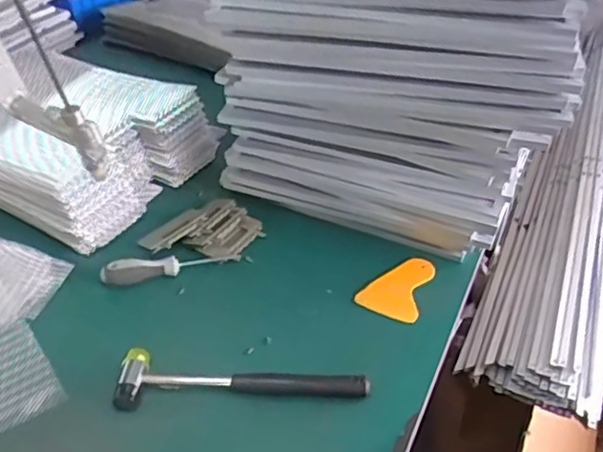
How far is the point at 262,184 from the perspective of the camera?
802 millimetres

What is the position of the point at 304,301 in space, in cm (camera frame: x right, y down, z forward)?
(0.4, 8.6, 70.6)

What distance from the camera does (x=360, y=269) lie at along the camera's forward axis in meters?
0.743

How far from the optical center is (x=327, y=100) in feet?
2.159

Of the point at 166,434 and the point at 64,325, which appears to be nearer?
the point at 166,434

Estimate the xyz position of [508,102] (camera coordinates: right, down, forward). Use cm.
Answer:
(19.9, -11.9, 60.1)

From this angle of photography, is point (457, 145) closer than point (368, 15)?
No

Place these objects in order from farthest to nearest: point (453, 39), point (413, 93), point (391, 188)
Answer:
1. point (391, 188)
2. point (413, 93)
3. point (453, 39)

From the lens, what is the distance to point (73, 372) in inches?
25.00

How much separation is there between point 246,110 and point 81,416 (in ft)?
1.232

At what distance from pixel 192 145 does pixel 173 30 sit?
352mm

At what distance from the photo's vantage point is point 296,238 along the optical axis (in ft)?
2.595

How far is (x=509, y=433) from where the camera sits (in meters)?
1.200

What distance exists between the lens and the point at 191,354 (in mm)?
654

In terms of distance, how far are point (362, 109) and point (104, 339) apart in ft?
1.194

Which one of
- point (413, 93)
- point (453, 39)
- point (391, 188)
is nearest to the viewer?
point (453, 39)

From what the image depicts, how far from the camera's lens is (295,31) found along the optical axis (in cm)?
60.5

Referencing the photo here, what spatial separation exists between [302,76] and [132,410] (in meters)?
0.371

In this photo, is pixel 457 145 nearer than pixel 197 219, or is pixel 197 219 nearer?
pixel 457 145

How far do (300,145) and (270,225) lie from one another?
116 millimetres

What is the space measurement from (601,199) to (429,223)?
0.479m

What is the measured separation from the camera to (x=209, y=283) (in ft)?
2.377

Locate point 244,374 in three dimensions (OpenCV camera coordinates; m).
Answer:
(-0.056, 0.148, 0.622)
